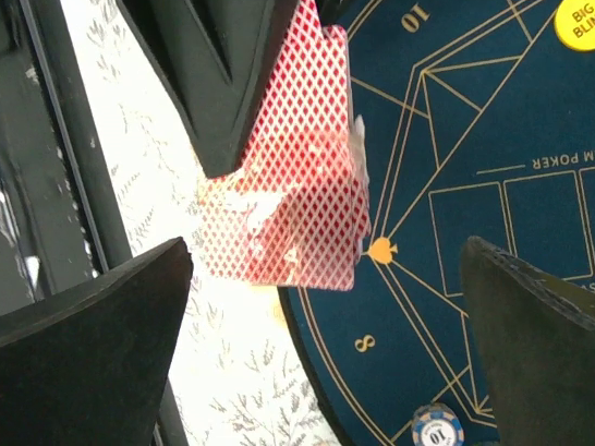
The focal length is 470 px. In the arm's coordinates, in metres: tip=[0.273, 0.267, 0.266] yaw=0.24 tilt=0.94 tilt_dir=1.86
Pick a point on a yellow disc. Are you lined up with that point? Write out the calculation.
Yellow disc: pixel (585, 23)
Where the gripper would land if lowered straight down: (326, 245)
Error right in the image ≈ 0.200 m
Error up in the image ≈ 0.171 m
Image right, in the arm's axes = (cos(yaw), sin(yaw)) = (cos(0.24), sin(0.24)) = (0.971, 0.238)
Image up, in the arm's axes = (-sin(yaw), cos(yaw)) = (-0.238, 0.971)
Move = error right × image right + error up × image up = 0.200 × (0.971, 0.238) + 0.171 × (-0.238, 0.971) = (0.154, 0.214) m
Target = tip + move = (0.273, 0.267) + (0.154, 0.214) = (0.427, 0.481) m
Length of the move = √(0.154² + 0.214²) = 0.264 m
Lined up (within 0.02 m)? 0.264 ≥ 0.02, so no
